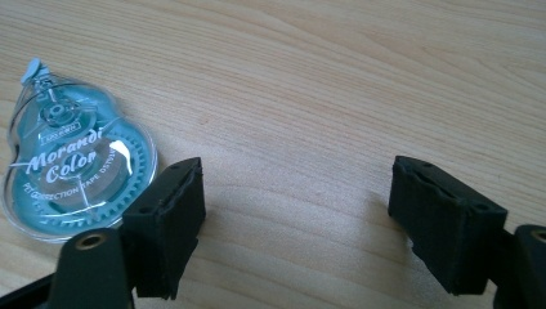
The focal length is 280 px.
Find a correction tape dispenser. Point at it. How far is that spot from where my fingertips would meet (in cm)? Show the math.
Where the fingertips would meet: pixel (294, 170), depth ≈ 11.2 cm
Correction tape dispenser: pixel (80, 173), depth ≈ 9.7 cm
Ahead = object depth - fingertip depth = 9.7 - 11.2 = -1.5 cm
Right of the fingertips ≈ -7.6 cm
Down from the fingertips ≈ 0.0 cm
Total distance = √(ahead² + right² + down²) = √((-1.5)² + (-7.6)² + 0.0²) = 7.7 cm
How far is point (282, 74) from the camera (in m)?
0.14
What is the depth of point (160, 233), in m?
0.06
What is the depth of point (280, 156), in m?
0.12
